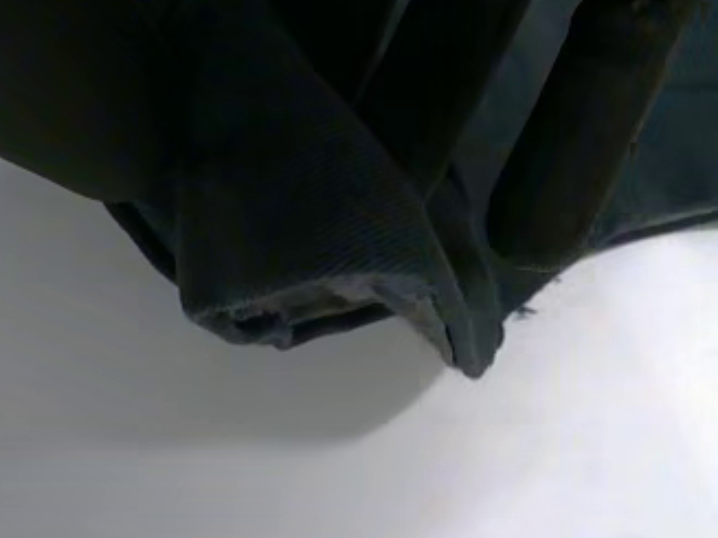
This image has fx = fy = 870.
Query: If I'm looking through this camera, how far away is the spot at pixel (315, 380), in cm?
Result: 18.1 cm
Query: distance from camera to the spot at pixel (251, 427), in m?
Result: 0.169 m
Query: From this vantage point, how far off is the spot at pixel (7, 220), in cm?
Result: 15.5 cm
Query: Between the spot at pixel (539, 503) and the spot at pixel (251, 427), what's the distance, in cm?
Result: 7.4 cm
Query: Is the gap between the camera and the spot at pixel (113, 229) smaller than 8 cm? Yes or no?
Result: no
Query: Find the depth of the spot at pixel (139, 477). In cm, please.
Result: 15.4 cm
